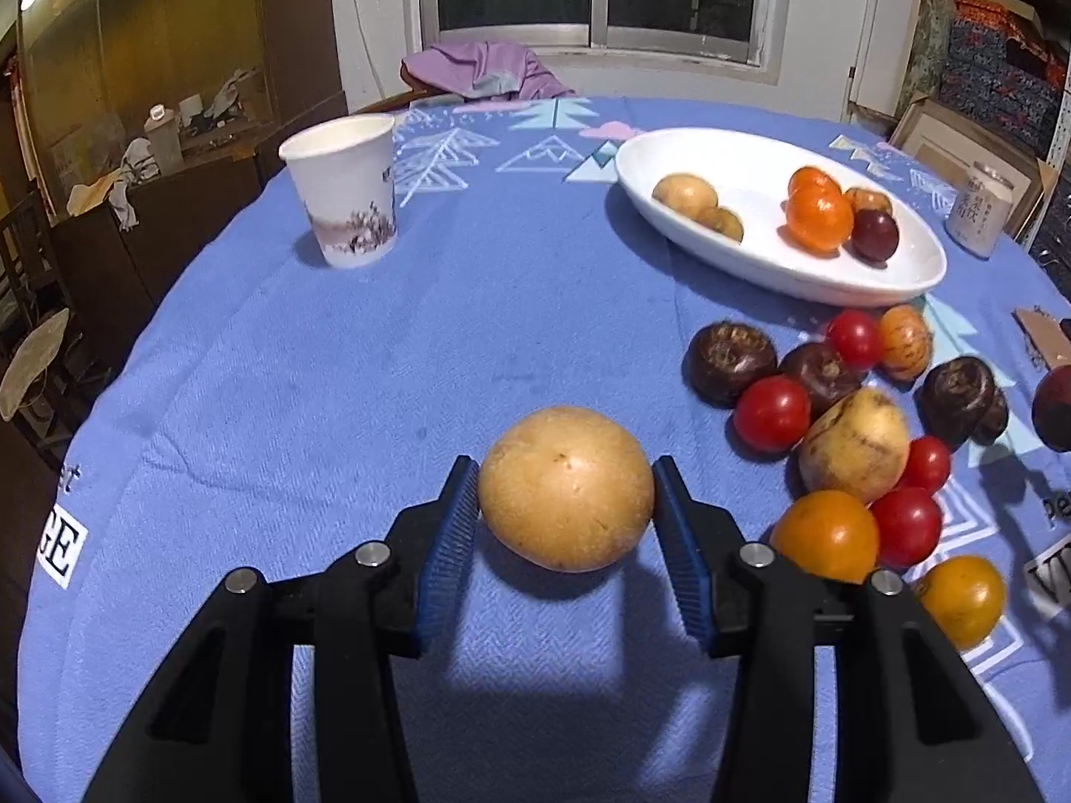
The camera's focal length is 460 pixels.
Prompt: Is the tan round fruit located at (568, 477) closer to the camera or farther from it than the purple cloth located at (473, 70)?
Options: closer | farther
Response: closer

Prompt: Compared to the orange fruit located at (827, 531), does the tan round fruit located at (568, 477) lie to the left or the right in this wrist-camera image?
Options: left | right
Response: left

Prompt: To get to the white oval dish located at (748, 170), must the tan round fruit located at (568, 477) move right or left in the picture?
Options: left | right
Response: right

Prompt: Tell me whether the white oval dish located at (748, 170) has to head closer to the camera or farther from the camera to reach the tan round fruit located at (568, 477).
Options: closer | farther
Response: closer

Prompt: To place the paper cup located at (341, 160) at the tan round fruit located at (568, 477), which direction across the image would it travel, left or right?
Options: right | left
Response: right

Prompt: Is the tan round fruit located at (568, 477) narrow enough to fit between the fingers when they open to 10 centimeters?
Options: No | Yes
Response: Yes

